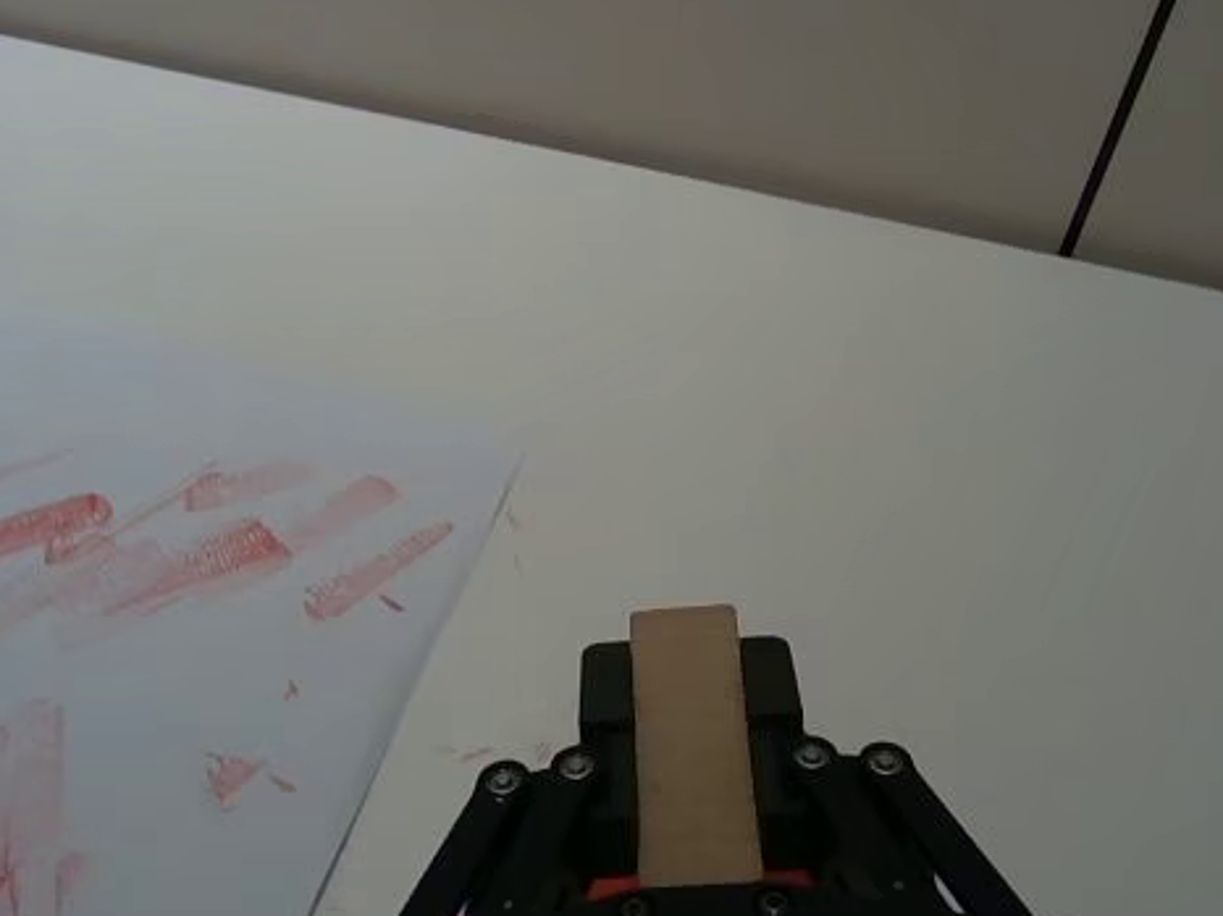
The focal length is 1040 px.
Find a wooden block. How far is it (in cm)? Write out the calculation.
Pixel: (699, 828)
Edge pixels: (637, 748), (747, 744)
Span in the image = √((747 - 637)² + (748 - 744)²) = 110 px
True span ≈ 1.6 cm
Depth = focal length × true span / span in the image = 1040 × 1.6 / 110 = 15.1 cm
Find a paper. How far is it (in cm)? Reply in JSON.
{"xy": [140, 583], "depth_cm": 25.5}
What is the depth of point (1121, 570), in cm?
27.2
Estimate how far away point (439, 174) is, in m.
0.368
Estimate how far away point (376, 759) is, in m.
0.229
